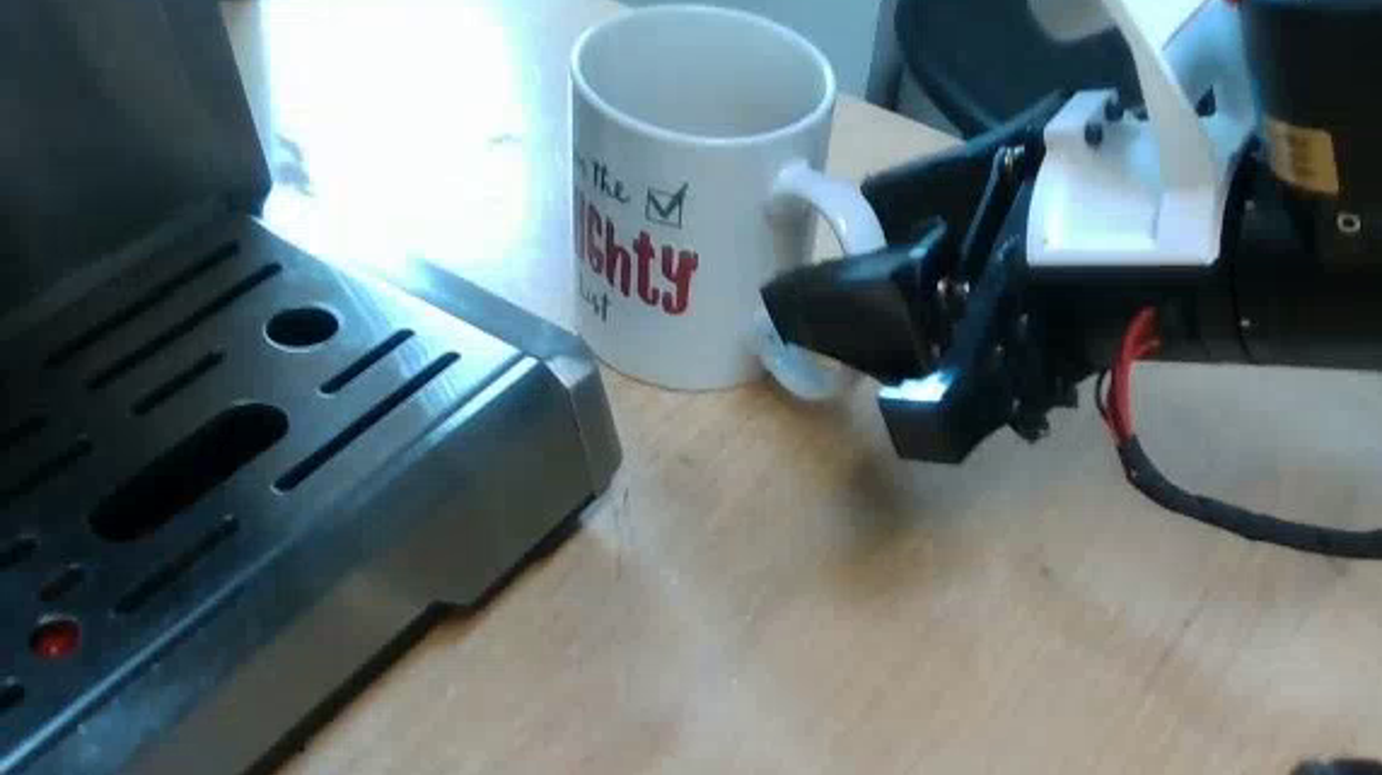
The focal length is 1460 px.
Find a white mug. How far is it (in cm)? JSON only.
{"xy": [706, 102], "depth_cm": 48.8}
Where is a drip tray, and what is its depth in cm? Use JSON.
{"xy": [271, 457], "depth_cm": 36.1}
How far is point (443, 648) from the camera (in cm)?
39.9
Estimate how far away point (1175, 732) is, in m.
0.405
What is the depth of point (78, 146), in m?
0.380
